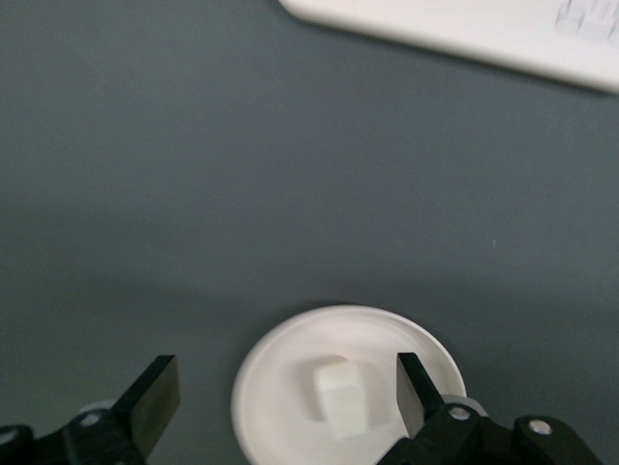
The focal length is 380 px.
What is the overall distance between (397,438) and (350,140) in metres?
0.272

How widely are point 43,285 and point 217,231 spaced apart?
0.556ft

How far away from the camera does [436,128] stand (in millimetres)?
294

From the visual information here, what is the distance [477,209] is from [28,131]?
0.375 m

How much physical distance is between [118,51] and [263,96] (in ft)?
0.390

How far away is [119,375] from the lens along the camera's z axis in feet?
1.147

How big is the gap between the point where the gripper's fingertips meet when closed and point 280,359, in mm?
168

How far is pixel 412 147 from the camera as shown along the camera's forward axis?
0.297 meters

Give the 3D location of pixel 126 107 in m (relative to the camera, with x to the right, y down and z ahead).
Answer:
(-0.150, -0.104, 0.300)

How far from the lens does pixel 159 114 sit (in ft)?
0.984

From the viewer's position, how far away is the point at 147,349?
0.343 metres

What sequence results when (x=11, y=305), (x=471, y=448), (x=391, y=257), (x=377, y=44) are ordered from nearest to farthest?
(x=471, y=448)
(x=377, y=44)
(x=391, y=257)
(x=11, y=305)

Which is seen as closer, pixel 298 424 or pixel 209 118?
pixel 209 118

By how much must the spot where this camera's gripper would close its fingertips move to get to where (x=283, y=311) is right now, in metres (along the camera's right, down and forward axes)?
(-0.015, 0.004, 0.166)

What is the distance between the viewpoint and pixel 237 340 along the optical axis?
13.31 inches

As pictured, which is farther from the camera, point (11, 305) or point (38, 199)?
point (11, 305)

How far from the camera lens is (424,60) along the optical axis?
28.4 cm

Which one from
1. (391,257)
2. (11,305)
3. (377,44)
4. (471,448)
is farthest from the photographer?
(11,305)

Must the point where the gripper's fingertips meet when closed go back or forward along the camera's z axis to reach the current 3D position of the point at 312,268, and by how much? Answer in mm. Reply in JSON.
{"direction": "forward", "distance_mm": 157}

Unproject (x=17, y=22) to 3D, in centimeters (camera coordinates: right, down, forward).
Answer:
(-22.8, -16.5, 29.0)

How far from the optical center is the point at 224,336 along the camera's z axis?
338 millimetres

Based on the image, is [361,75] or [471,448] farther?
[361,75]

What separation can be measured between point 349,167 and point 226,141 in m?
0.101

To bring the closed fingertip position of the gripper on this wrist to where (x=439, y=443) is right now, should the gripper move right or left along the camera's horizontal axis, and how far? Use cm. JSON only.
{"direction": "right", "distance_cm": 4.1}

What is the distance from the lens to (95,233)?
0.322m

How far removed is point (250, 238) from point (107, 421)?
0.715 ft

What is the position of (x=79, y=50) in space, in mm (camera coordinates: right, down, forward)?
(-183, -146, 292)
